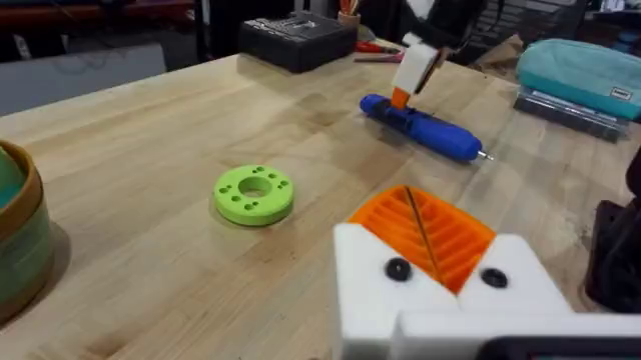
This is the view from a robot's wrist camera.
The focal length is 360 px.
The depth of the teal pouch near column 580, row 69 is 68 cm.
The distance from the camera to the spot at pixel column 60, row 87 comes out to 132 cm.
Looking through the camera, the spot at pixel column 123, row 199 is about 40 cm away.
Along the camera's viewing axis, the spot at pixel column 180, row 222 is 38 cm out.
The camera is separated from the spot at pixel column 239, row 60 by 75 cm.
